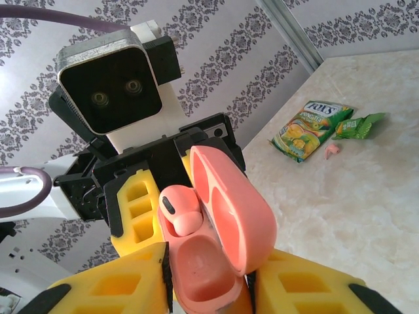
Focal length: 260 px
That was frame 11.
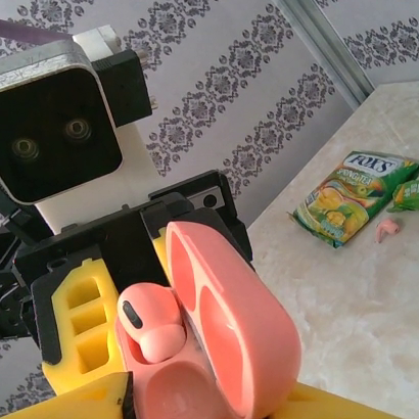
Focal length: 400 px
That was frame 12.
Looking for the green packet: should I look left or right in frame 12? Right
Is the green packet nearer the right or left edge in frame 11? Right
